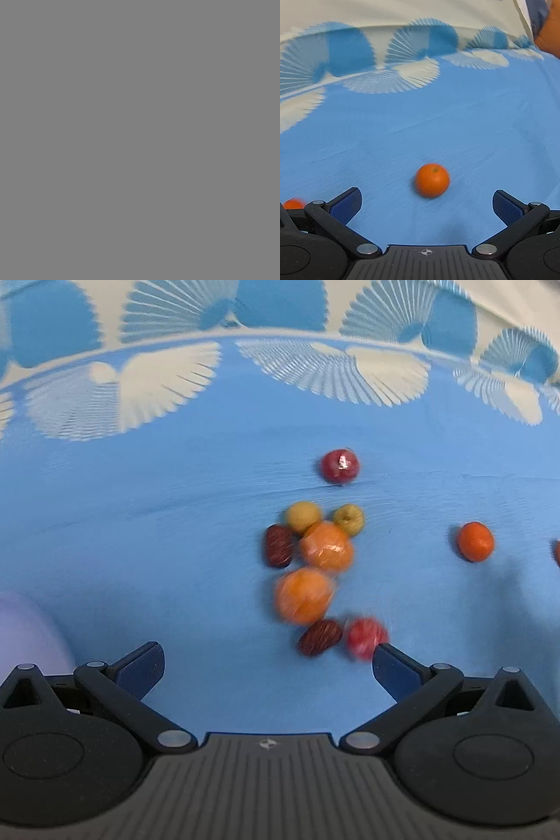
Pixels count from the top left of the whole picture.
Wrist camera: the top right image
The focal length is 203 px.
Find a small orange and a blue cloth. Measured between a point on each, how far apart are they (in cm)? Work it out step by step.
Small orange: at (432, 180), depth ≈ 20.9 cm
Blue cloth: at (483, 129), depth ≈ 31.6 cm
Difference in the image plane ≈ 10.3 cm
Depth difference = 31.6 − 20.9 = 10.7 cm
Straight-line distance = √(difference in the image plane² + depth difference²) = √(10.3² + 10.7²) = 14.9 cm
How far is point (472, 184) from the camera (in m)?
0.23
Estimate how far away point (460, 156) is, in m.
0.27
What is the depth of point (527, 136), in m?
0.31
